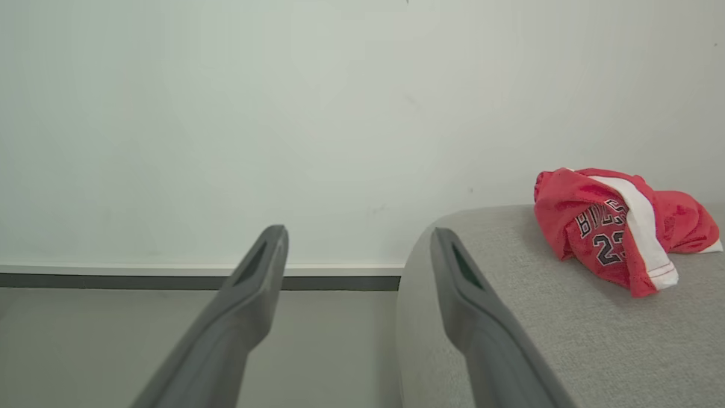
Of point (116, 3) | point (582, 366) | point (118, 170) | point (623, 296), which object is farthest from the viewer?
point (118, 170)

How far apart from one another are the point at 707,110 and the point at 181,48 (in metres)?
0.97

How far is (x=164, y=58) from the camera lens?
0.64 m

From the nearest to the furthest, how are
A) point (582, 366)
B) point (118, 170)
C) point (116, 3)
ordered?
point (582, 366)
point (116, 3)
point (118, 170)

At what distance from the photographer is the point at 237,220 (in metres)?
0.78

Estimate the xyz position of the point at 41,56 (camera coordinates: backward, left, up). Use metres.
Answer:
(-0.630, 0.569, 0.262)

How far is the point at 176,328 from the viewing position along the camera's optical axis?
74.9 cm

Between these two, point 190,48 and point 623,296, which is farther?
point 190,48

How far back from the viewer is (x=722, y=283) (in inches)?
11.95

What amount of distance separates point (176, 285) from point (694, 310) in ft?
2.98

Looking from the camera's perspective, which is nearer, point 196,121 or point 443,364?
point 443,364

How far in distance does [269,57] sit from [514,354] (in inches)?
26.02

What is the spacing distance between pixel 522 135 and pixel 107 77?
2.513ft

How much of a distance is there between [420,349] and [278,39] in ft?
1.76

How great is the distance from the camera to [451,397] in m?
0.30

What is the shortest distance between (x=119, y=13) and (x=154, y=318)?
0.59m

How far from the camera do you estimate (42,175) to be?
2.397 feet

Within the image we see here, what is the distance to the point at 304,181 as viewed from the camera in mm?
738

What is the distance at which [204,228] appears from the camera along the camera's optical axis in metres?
0.79

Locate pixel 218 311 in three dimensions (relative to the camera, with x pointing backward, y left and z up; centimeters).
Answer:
(-7.7, 3.1, -2.3)

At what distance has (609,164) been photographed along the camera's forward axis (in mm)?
718

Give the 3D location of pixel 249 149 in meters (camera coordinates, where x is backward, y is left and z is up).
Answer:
(-0.708, 0.219, 0.106)

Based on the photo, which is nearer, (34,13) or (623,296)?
(623,296)
